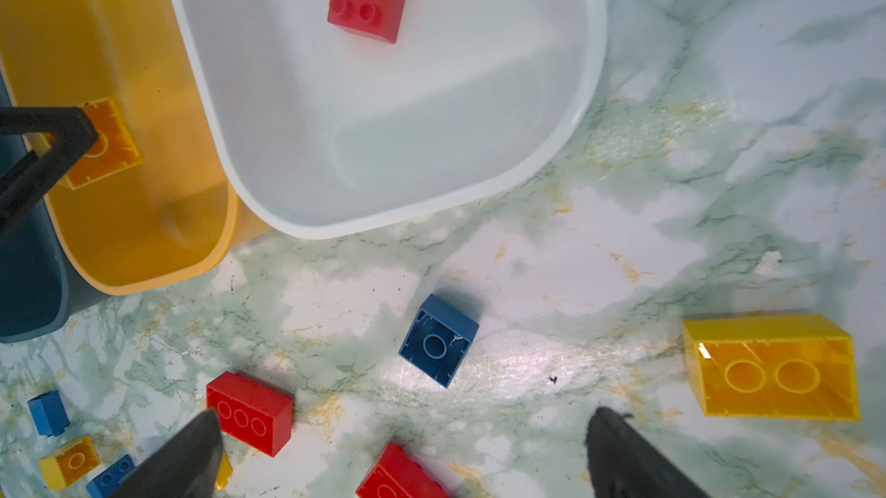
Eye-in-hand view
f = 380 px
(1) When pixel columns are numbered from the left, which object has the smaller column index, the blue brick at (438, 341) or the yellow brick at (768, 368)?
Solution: the blue brick
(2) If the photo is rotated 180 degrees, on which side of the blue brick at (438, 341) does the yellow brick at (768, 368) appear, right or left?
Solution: left
